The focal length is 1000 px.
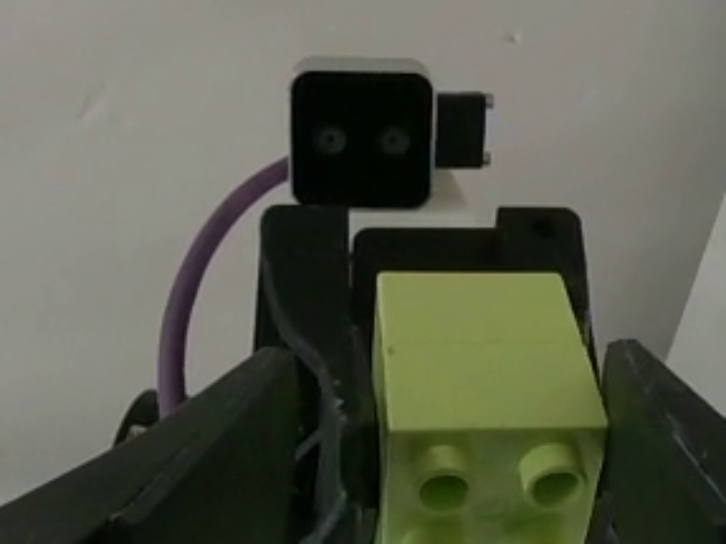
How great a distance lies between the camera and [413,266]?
266 millimetres

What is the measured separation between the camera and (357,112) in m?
0.289

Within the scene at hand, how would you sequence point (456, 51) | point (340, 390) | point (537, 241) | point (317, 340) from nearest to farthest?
point (340, 390) < point (317, 340) < point (537, 241) < point (456, 51)

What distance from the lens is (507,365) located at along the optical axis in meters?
0.148

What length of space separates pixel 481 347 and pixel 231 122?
1.946ft

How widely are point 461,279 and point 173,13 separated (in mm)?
585

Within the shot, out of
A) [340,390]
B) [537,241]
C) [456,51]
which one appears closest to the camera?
[340,390]

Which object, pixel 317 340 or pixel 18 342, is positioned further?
pixel 18 342

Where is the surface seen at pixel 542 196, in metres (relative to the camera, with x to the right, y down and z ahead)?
(0.134, -0.057, 0.735)

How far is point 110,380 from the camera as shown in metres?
0.773

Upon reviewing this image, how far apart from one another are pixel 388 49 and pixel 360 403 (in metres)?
0.570

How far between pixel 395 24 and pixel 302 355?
1.759 feet

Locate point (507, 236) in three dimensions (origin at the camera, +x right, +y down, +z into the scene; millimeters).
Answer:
(38, -9, 257)

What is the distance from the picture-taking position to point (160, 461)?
0.330 ft

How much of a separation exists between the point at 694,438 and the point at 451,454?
4.7cm

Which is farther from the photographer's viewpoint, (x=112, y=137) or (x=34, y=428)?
(x=34, y=428)

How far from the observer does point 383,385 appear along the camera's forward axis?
0.149 meters

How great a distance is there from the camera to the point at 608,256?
74.7cm

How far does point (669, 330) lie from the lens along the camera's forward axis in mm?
763

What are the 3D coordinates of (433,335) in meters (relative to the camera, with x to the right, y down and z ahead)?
(0.011, 0.010, 0.155)

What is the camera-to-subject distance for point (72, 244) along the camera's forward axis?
0.746 meters

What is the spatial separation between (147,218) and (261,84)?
5.02 inches

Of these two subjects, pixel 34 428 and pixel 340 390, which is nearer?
pixel 340 390
